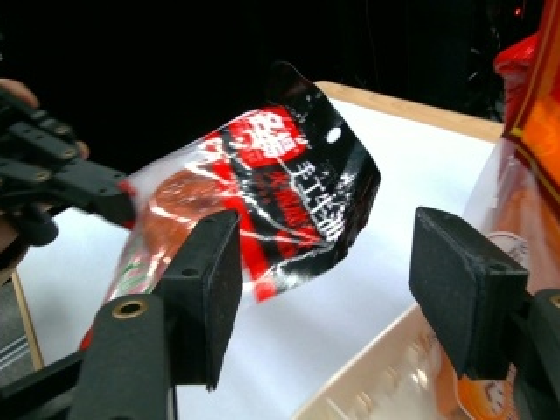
Operator: Report the depth value at the spot at pixel (74, 342).
Robot: Approx. 14.1 in.
Operator: Determine whether the packet @ (275, 196) or the spot at pixel (65, 193) is closer to the camera.
Robot: The packet @ (275, 196).
Operator: Which is farther from the spot the photo was taken from, the spot at pixel (363, 319) or the spot at pixel (237, 100)?
Robot: The spot at pixel (237, 100).
Operator: Checking: how far is the spot at pixel (522, 69) from my camera right now?
Robot: Approx. 7.1 in.
